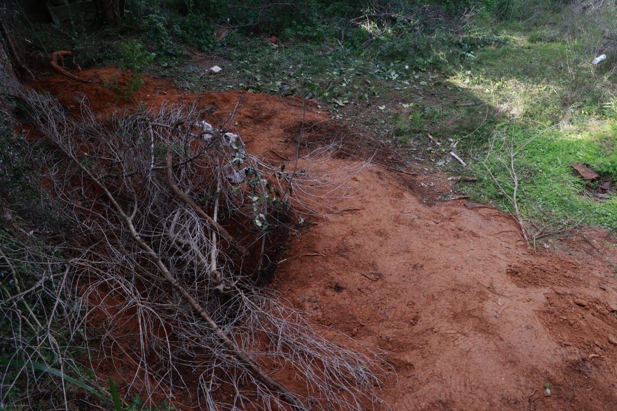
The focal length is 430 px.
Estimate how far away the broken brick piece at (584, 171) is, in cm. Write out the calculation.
Opposite edges: (569, 162), (596, 179)
Real size ≈ 38.2 cm
Size in pixels = √((596 - 569)² + (179 - 162)²) = 32 px
Depth = focal length × real size / size in pixels = 430 × 38.2 / 32 = 513.3 cm
